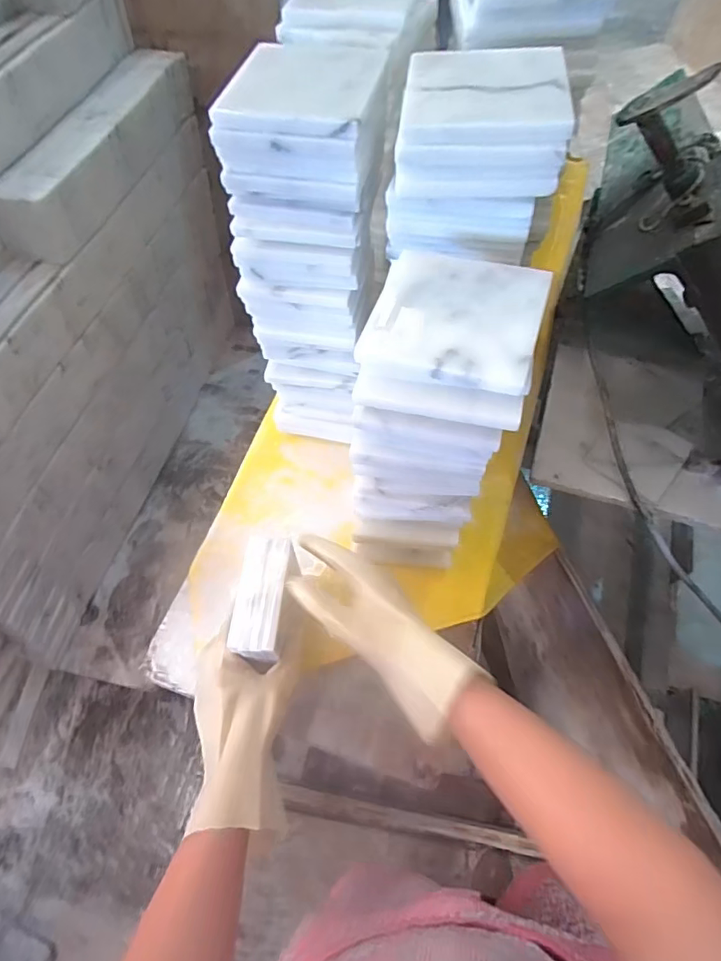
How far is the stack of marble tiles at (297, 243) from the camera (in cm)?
50.8
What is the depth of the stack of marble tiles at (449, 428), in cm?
44.5
